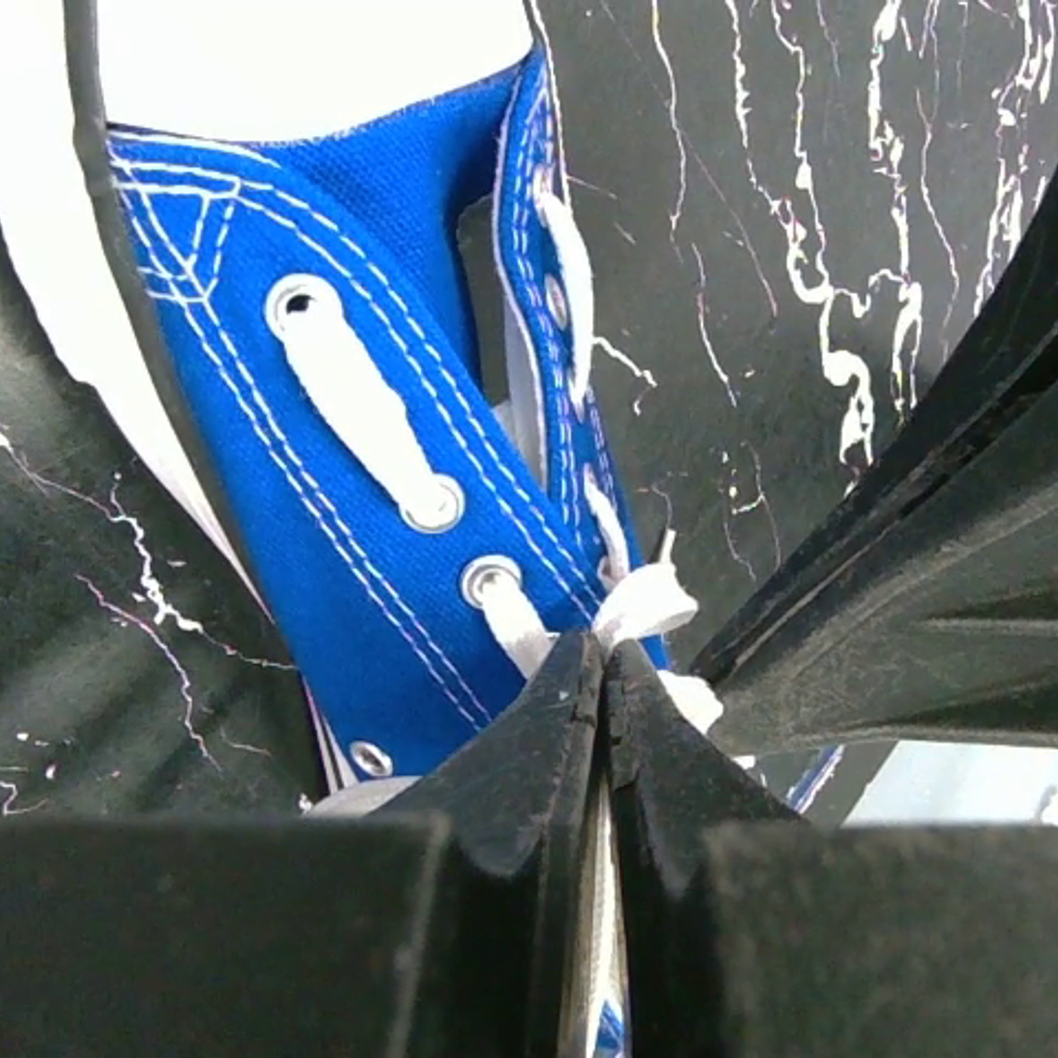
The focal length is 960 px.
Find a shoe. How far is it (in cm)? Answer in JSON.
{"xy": [252, 153], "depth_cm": 11.5}
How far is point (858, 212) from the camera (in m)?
0.300
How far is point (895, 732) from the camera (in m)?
0.148
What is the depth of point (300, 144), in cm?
12.0
